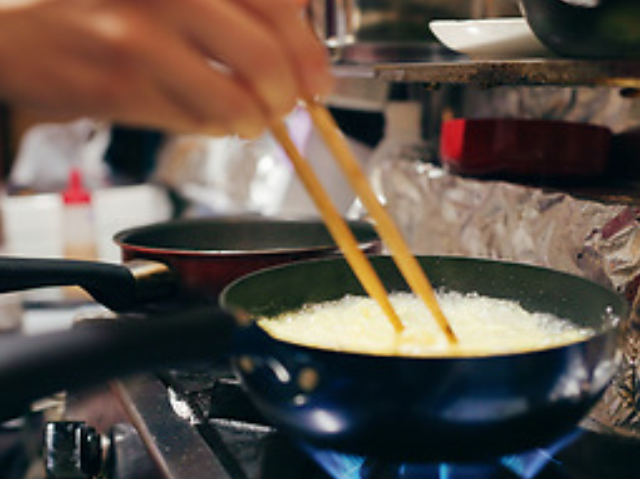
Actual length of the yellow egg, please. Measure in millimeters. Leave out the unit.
193
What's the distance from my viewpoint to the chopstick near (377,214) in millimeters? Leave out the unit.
518
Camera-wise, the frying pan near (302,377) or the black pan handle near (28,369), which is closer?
black pan handle
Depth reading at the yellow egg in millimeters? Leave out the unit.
580
